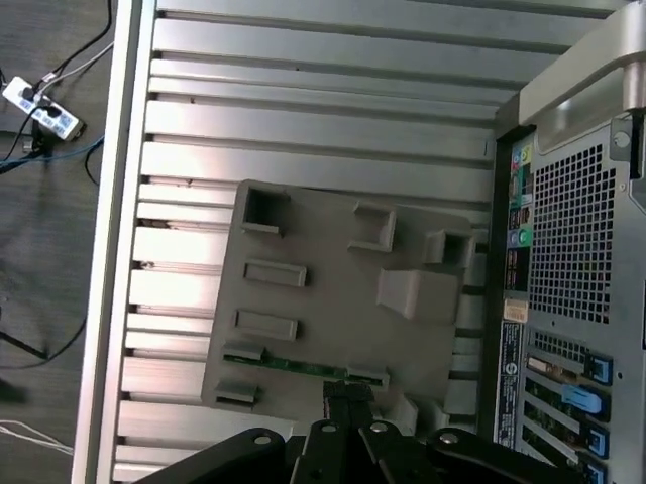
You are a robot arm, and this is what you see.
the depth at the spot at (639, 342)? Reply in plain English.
In this image, the depth of the spot at (639, 342) is roughly 20.5 cm.
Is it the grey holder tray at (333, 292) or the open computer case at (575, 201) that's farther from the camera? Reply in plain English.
Comparing how far the grey holder tray at (333, 292) and the open computer case at (575, 201) are from the camera, the farther is the grey holder tray.
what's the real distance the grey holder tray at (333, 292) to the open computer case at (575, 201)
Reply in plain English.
The grey holder tray at (333, 292) and the open computer case at (575, 201) sit about 19.9 cm from each other.
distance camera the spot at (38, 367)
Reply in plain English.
The z-distance from the camera to the spot at (38, 367) is 116.6 cm.
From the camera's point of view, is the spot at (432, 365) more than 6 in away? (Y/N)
Y
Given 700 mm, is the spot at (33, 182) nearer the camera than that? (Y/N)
N
